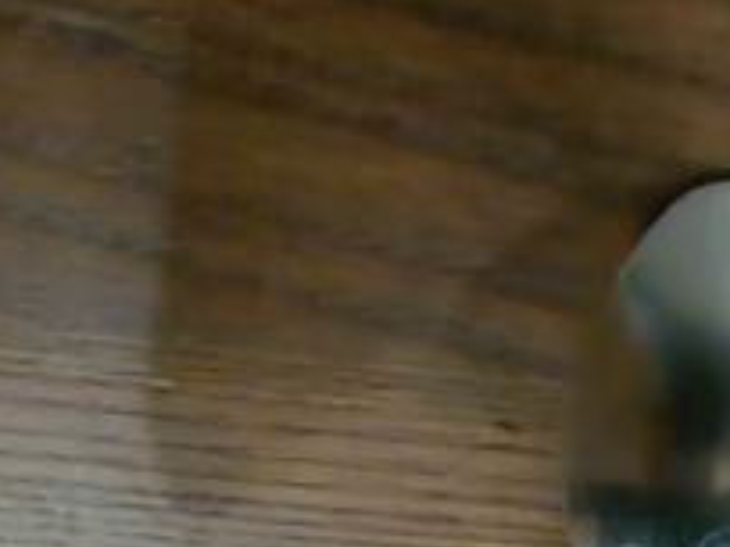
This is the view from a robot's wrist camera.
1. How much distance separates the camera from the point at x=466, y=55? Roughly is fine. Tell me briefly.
It's 9 centimetres away.
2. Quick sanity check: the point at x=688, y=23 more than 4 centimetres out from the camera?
Yes.
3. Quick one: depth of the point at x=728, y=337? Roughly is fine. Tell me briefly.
Approximately 9 centimetres.
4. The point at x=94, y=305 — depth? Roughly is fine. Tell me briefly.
That's 10 centimetres.
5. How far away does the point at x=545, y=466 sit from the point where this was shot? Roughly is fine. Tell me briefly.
Around 11 centimetres.
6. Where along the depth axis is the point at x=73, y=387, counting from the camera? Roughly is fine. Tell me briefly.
About 11 centimetres.
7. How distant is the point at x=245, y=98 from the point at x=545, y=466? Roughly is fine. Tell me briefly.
About 4 centimetres apart.
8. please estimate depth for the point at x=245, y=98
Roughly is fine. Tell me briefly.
Its depth is about 9 centimetres.
